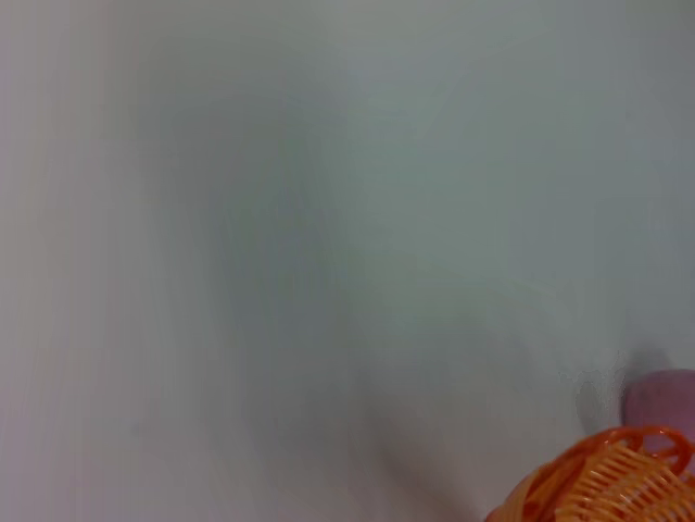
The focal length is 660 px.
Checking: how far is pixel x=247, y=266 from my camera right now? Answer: Depth: 25.0 centimeters.
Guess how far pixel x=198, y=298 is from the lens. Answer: I'd estimate 23.5 centimeters.
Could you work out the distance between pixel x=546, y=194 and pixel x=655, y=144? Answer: About 14.8 centimeters apart.
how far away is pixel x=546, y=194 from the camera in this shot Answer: It's 37.8 centimeters away.
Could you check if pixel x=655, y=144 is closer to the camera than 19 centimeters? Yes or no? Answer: no
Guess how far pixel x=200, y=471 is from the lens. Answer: Around 21.8 centimeters.
